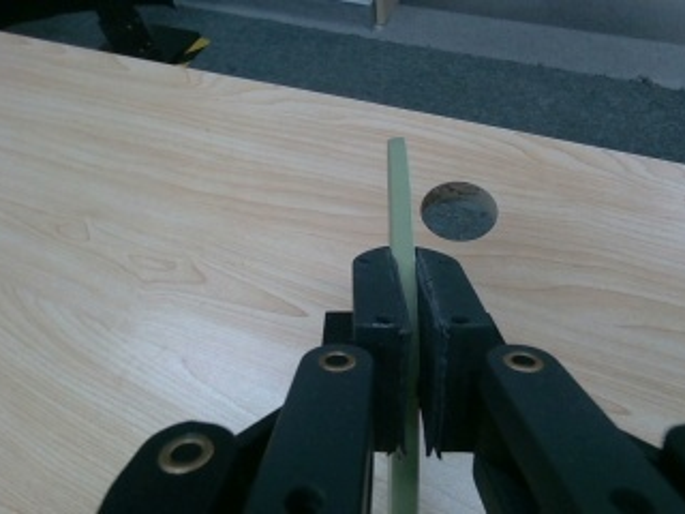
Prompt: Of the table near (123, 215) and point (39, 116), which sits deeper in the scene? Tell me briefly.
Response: Point (39, 116) sits farther back.

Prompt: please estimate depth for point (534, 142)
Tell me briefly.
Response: Around 32.8 centimeters.

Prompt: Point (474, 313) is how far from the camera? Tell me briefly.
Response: The camera is 7.8 centimeters from point (474, 313).

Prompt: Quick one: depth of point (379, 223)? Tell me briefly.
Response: It's roughly 30.5 centimeters from the lens.

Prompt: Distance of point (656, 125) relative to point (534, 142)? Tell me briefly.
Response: Estimated: 102.7 centimeters.

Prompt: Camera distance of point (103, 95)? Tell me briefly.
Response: Approximately 42.0 centimeters.

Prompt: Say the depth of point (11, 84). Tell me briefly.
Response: I'd estimate 44.7 centimeters.

